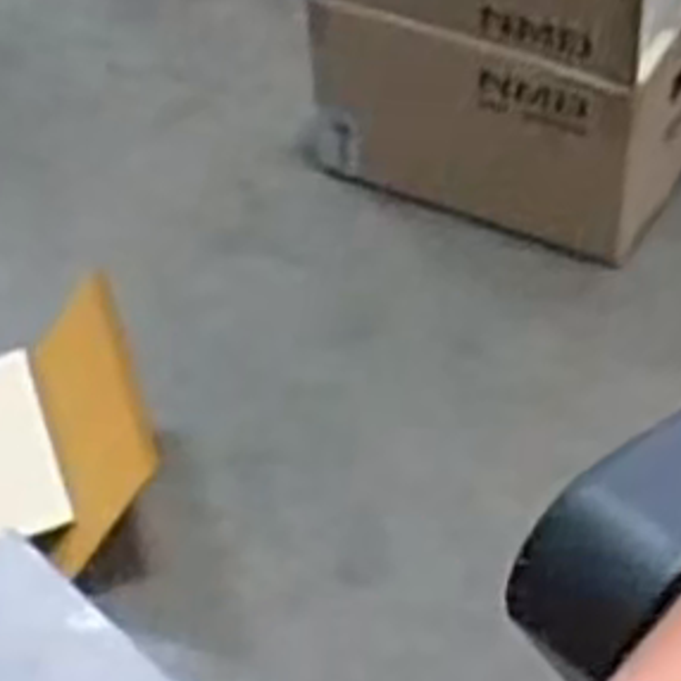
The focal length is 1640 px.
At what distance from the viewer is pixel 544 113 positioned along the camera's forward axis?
137.7cm

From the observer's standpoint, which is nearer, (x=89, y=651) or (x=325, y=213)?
(x=89, y=651)

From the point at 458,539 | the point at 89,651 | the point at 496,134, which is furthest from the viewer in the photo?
the point at 496,134

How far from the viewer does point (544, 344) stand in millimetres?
1375

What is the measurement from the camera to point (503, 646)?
1161 millimetres

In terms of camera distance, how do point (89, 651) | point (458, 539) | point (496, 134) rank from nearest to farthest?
point (89, 651) → point (458, 539) → point (496, 134)

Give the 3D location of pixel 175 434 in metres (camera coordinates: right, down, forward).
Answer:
(-0.133, 0.076, 1.326)

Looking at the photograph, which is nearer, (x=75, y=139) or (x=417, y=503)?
(x=417, y=503)

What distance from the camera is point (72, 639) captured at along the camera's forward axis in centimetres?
53.4

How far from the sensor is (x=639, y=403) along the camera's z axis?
1327mm

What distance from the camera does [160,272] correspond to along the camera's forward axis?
1.44 m

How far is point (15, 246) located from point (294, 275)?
0.800ft

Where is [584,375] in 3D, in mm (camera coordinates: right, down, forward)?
(200, 29, 1352)

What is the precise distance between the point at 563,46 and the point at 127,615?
558 millimetres

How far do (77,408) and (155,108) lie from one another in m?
0.37

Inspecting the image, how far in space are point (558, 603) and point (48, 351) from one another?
33.07 inches

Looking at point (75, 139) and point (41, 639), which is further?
point (75, 139)

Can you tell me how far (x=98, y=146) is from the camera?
4.987 ft

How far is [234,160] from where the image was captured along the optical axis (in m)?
1.52

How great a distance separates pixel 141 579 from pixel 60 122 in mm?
502

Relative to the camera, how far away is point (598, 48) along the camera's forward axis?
1.31 m

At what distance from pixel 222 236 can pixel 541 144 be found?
292 millimetres

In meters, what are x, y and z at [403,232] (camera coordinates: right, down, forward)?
(0.056, -0.095, 1.488)
